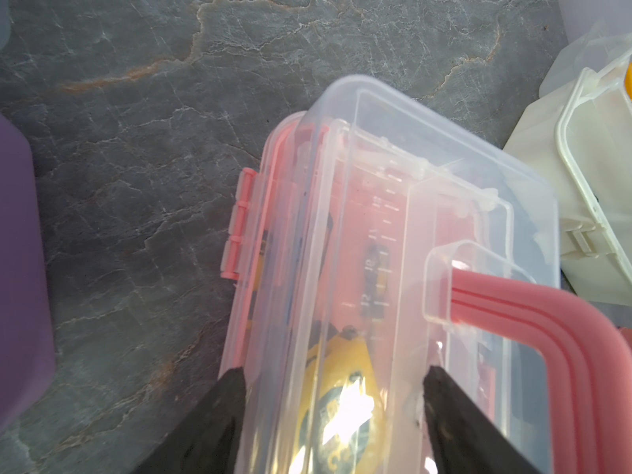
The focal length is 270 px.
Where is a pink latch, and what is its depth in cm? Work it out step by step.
Pixel: (229, 272)
Edge pixels: (228, 278), (248, 168)
Apparent size = sqrt((248 - 228)^2 + (278 - 168)^2) = 112 px
True size ≈ 6.7 cm
Distance from the camera = focal length * true size / apparent size = 270 * 6.7 / 112 = 16.2 cm
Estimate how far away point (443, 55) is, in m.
0.31
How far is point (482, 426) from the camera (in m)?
0.07
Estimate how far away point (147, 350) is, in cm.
15.9
